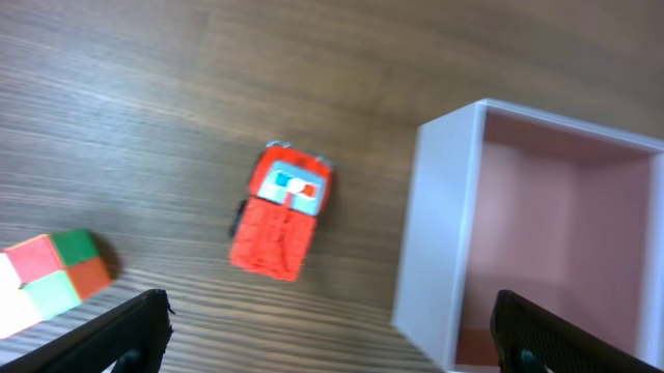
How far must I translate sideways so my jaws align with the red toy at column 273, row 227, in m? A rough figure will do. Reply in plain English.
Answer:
The left/right gap between the gripper fingers and the red toy at column 273, row 227 measures 0.04 m to the left.
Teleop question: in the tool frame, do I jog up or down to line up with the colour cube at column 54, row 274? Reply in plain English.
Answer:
In gripper coordinates, the vertical direction toward the colour cube at column 54, row 274 is down.
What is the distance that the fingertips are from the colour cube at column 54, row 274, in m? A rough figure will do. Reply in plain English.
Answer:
The colour cube at column 54, row 274 lies roughly 0.21 m from the fingertips.
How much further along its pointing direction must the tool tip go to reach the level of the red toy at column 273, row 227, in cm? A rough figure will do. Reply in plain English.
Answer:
Counting only the direction the gripper points, the red toy at column 273, row 227 is ahead of the jaw tips by 12 cm.
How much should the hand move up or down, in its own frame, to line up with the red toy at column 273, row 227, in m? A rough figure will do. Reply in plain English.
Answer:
The up/down offset of the red toy at column 273, row 227 from the tool axis, in the gripper frame, is 0.05 m down.
